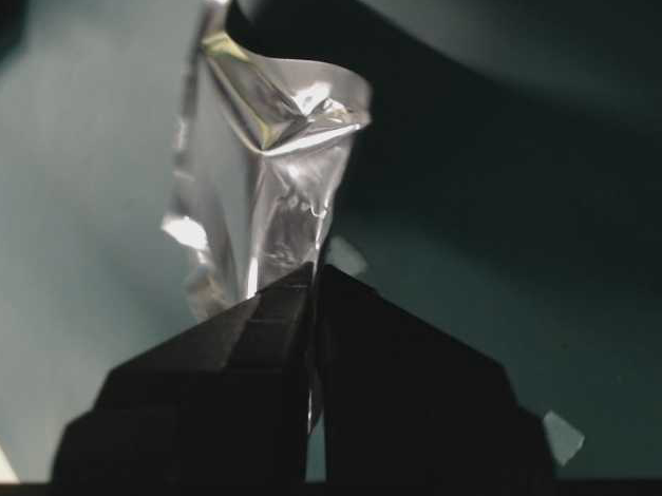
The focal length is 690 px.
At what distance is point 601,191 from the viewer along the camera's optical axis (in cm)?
17.8

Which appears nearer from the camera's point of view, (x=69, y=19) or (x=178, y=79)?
(x=178, y=79)

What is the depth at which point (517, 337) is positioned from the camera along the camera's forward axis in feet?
0.64

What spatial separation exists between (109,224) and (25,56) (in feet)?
0.38

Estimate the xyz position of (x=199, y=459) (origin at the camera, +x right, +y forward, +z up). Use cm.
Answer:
(-1.5, 7.7, -2.4)

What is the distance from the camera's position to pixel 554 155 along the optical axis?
7.27 inches

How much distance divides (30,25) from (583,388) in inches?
13.18

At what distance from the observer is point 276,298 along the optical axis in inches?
4.94

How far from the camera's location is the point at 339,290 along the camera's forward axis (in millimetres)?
130

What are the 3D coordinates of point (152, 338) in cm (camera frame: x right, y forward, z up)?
(-8.4, 32.0, -4.2)

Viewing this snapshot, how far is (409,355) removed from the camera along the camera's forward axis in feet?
0.31

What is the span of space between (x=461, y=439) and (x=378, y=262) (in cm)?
14.9

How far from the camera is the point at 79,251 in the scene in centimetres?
35.9

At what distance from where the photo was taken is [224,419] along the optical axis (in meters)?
0.08

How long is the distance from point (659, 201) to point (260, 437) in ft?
0.42

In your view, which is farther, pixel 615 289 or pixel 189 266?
pixel 189 266

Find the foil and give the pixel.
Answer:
(275, 195)

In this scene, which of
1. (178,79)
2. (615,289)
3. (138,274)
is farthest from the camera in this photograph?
(138,274)
